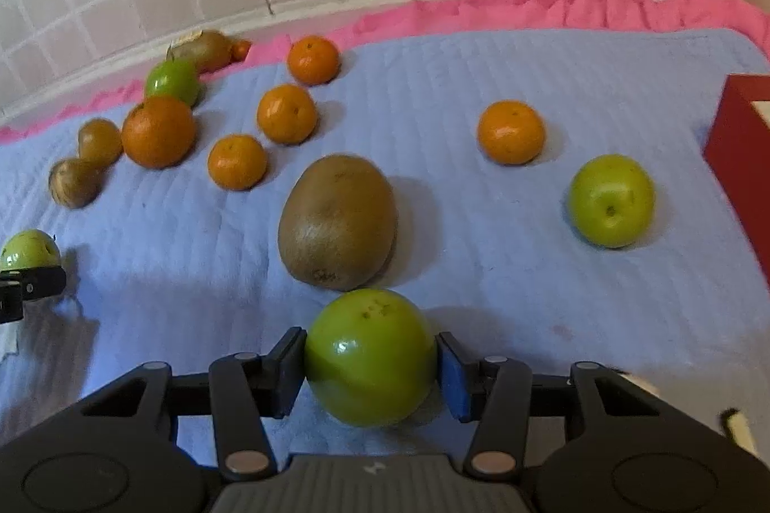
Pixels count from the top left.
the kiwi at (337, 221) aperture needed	6 centimetres
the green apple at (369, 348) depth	12 centimetres
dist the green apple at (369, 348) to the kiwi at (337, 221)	8 centimetres
